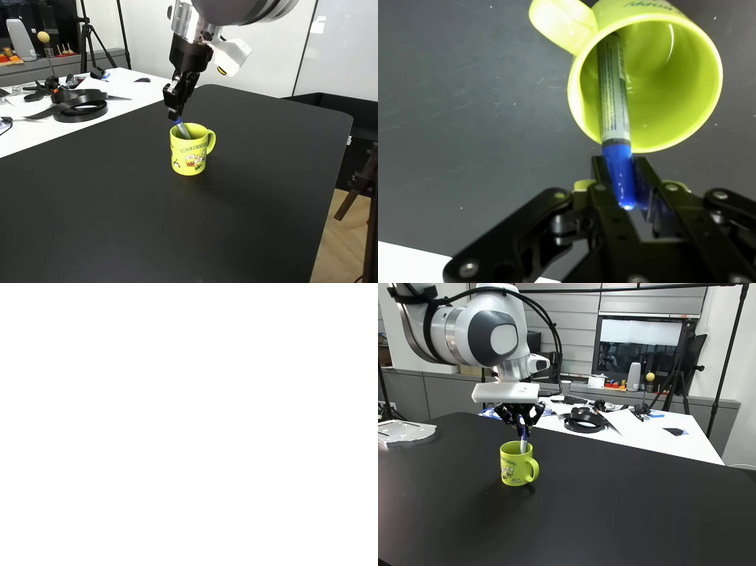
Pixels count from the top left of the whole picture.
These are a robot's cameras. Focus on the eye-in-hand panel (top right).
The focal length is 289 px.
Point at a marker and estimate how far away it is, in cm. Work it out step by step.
Pixel: (614, 90)
Edge pixels: (602, 123), (629, 121)
Span in the image = sqrt((629 - 602)^2 + (123 - 121)^2) = 27 px
Real span: about 1.7 cm
Depth = focal length * real span / span in the image = 289 * 1.7 / 27 = 18.2 cm
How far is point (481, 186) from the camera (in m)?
0.359
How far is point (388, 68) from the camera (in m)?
0.272
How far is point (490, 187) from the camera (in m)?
0.359
